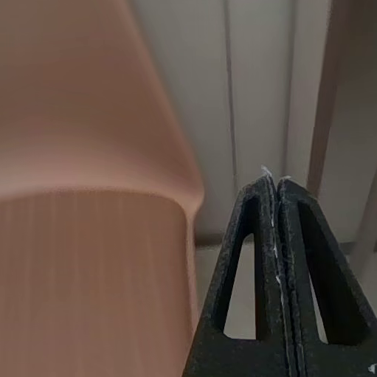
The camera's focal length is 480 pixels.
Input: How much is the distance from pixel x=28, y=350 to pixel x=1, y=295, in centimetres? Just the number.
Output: 7.7
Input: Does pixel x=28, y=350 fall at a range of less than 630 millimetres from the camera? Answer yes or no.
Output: yes
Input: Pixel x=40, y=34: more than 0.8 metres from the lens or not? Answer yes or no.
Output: no
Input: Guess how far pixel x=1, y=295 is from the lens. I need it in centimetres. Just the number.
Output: 53.6
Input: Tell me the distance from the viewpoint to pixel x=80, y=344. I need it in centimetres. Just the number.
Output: 49.2
